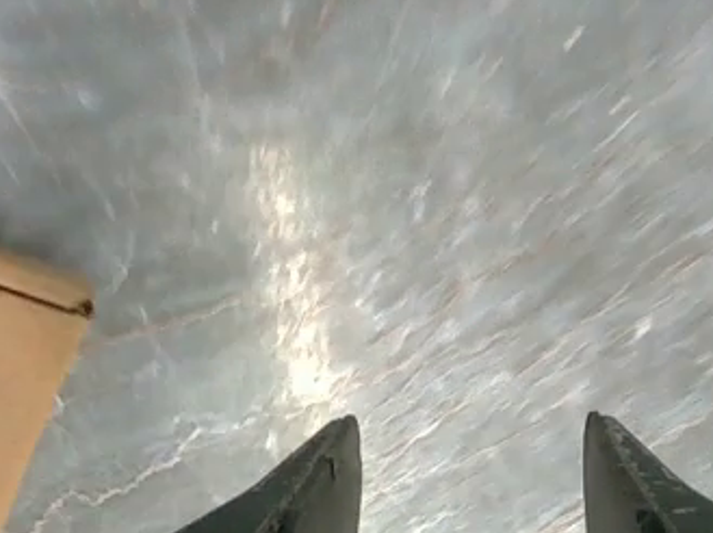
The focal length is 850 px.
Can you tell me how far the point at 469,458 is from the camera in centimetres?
25.9

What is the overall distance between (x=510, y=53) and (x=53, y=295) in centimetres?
13.7

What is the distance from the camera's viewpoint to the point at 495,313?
25.4 centimetres

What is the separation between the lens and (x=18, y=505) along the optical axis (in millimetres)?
213

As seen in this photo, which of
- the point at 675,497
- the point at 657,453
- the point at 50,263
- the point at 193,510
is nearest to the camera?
the point at 675,497

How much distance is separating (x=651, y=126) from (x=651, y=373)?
0.275 ft

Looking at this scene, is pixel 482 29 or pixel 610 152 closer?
pixel 482 29

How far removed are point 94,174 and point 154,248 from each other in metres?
0.02

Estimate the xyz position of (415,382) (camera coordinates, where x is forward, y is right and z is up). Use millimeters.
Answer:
(247, 17, -34)

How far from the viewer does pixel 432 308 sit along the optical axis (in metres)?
0.25

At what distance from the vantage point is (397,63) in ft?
0.76

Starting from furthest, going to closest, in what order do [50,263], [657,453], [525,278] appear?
[657,453] > [525,278] > [50,263]

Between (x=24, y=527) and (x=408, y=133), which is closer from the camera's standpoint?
(x=24, y=527)

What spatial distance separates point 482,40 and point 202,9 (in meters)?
0.08

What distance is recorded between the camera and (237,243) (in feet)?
0.73

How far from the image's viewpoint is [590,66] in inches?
9.97

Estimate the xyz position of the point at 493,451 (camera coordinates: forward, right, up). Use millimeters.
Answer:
(262, 43, -58)

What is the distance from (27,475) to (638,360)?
0.612 ft

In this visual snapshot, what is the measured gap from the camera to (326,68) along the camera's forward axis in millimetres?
224

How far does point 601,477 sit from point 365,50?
0.14 m

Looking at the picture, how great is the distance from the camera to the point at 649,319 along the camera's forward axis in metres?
0.28

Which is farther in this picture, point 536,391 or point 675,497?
point 536,391

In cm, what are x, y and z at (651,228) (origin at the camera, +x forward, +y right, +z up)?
(27.1, 9.7, 1.3)
